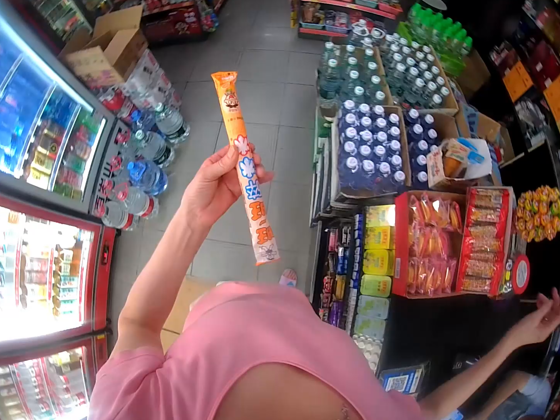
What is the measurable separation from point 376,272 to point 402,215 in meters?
0.19

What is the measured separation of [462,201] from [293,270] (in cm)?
95.2

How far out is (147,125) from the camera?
1.31 metres

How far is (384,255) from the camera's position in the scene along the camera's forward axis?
585 millimetres

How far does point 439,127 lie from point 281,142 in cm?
95.7

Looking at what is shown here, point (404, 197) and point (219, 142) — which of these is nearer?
point (404, 197)

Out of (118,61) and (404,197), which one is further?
(118,61)

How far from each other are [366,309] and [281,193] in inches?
35.78

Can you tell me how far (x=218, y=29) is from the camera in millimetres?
1724

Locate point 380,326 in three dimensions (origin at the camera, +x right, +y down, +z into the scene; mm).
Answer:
(273, 312, 537)

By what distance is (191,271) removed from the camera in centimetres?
130.6

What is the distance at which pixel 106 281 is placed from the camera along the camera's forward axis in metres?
1.16

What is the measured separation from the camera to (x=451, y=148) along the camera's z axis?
548 mm

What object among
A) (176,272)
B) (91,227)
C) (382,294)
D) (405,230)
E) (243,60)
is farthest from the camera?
(243,60)

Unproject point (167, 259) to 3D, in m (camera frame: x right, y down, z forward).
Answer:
(-0.154, 0.068, 0.294)

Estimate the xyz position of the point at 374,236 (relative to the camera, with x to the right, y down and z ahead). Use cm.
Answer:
(26.7, 7.4, 62.5)

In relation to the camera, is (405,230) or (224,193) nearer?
(224,193)

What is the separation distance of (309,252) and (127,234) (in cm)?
117.1

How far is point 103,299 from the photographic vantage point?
1.12 metres

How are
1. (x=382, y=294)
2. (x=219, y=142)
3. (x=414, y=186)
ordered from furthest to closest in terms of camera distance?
(x=219, y=142), (x=414, y=186), (x=382, y=294)

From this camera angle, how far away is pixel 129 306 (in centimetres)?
27.7

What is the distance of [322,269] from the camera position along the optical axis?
102.4cm

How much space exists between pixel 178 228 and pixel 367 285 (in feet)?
1.75
